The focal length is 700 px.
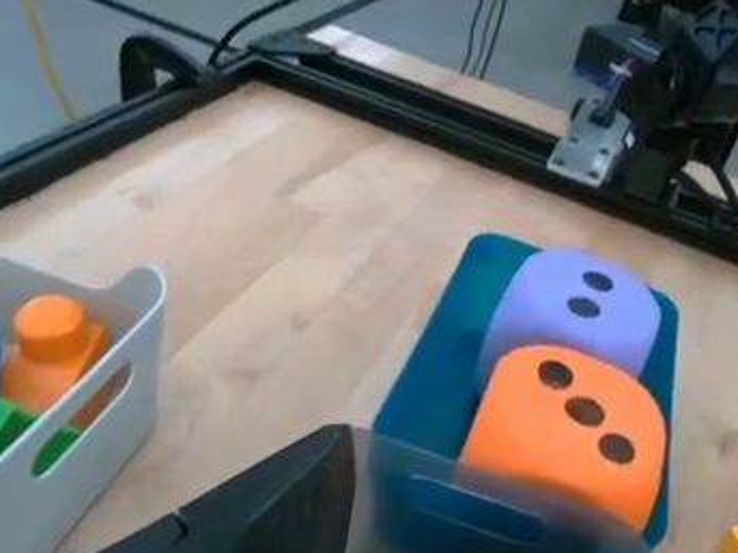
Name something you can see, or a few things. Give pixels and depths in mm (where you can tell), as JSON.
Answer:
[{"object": "teal bin", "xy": [420, 392], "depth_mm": 308}, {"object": "pale grey bin", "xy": [112, 394]}, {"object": "orange die", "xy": [569, 429], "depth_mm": 272}, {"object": "purple die", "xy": [575, 317], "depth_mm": 330}]

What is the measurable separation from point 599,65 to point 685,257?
2.880m

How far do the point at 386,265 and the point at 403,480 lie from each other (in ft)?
0.756

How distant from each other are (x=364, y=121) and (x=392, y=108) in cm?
2.8

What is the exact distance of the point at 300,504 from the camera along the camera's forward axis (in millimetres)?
83

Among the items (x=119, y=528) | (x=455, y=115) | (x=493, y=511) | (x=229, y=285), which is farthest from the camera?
(x=455, y=115)

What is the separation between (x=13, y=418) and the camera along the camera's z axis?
274 millimetres

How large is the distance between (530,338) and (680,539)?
0.437ft

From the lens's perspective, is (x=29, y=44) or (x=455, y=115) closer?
(x=455, y=115)

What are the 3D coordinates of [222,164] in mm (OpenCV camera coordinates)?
(-106, -83, 551)

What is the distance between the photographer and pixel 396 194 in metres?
0.555

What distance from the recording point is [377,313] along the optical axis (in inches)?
17.36

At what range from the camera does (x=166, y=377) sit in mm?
379

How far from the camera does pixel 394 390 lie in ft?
0.971

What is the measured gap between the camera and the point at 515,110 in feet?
2.293

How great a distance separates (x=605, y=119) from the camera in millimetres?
663

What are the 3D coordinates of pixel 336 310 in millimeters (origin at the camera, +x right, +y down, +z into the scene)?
(-18, 22, 438)

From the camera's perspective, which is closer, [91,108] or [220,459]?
[220,459]
